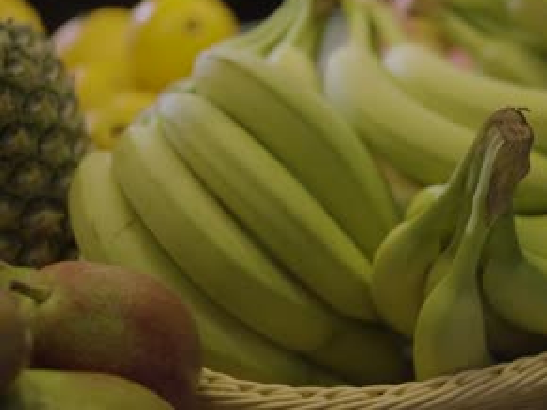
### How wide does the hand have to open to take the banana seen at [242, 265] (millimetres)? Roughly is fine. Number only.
39

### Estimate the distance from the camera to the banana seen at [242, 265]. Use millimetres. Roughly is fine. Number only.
1004

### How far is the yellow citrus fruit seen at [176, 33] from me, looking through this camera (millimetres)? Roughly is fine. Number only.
1249

